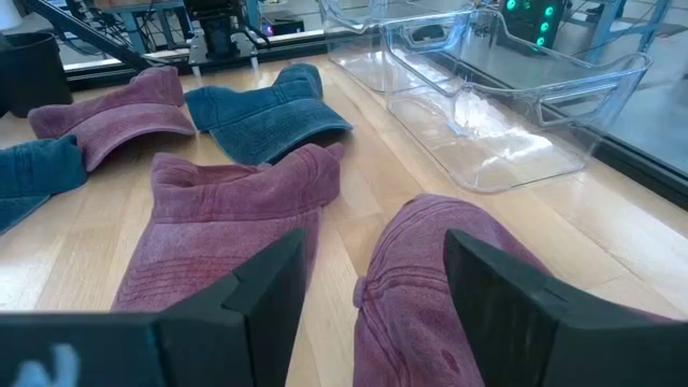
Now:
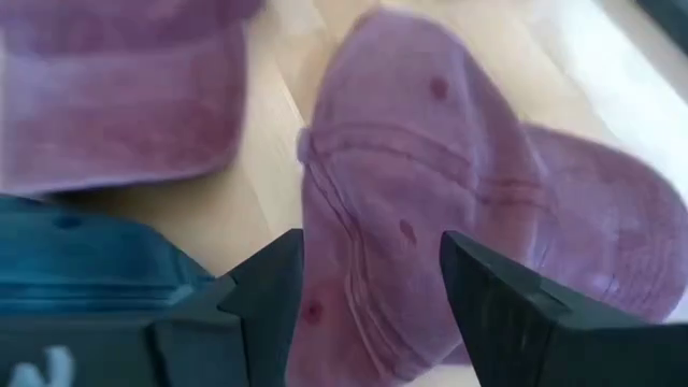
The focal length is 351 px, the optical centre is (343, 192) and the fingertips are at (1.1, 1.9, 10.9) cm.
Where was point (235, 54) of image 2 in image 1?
[311, 228]
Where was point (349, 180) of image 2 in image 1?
[396, 310]
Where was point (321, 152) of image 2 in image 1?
[374, 293]
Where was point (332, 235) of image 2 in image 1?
[381, 375]
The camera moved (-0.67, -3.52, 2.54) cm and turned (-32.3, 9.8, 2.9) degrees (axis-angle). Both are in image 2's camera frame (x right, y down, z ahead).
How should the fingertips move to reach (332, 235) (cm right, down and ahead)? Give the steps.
Same point in image 1: (381, 375)
Lens distortion: small
Corrected for the turn = (381, 375) rotated by (32.3, -9.8, -2.9) degrees = (322, 162)
Shift in y = 162 - 235 = -73 px
Pixels from centre = 162 - 192 = -30 px
Depth = (focal length · move down - pixels from centre · move ahead) / shift = (351 · (-3.52) - (-30) · 2.54) / (-73) = (-1235.52 - (-76.2)) / (-73) = -1159.32 / (-73) = 15.9 cm
Right of the camera = (x - centre x) · depth / focal length = (332 - 343) · 15.9 / 351 = -0.5 cm
Down from the camera = (y - centre y) · depth / focal length = (235 - 192) · 15.9 / 351 = 1.9 cm
Offset = (right, down, depth) - fingertips = (-0.5, 1.9, 15.9) - (1.1, 1.9, 10.9) = (-1.6, 0.0, 5.0) cm
If I closed now, would that point be between the fingertips? no
